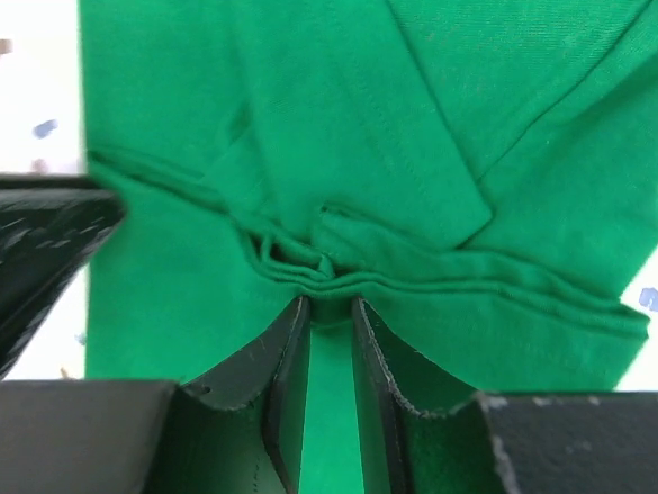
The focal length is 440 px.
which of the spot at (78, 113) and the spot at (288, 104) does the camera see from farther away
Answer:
the spot at (78, 113)
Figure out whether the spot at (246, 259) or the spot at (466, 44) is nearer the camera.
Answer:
the spot at (466, 44)
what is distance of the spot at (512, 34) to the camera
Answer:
around 12.4 cm
